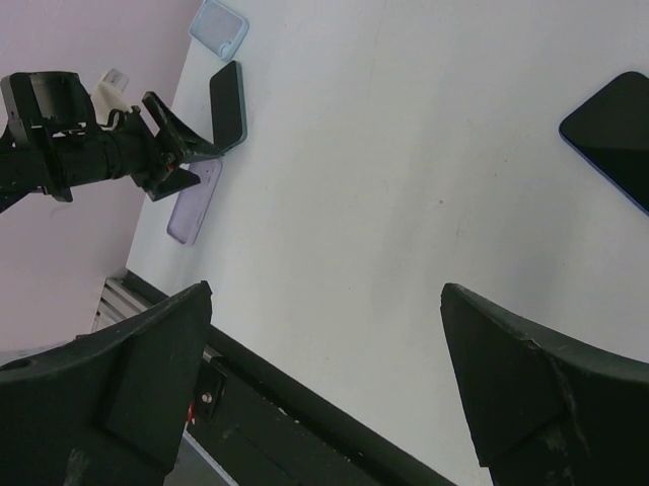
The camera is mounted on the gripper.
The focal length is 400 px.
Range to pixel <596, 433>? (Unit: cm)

6.3 centimeters.

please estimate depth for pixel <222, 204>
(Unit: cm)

61.8 centimeters from the camera.

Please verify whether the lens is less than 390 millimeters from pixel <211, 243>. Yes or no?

No.

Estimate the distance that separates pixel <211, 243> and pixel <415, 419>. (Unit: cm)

It's about 39.4 centimeters.

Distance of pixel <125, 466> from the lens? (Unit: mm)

Estimated at 88 millimeters.

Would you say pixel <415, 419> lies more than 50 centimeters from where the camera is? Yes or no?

No.

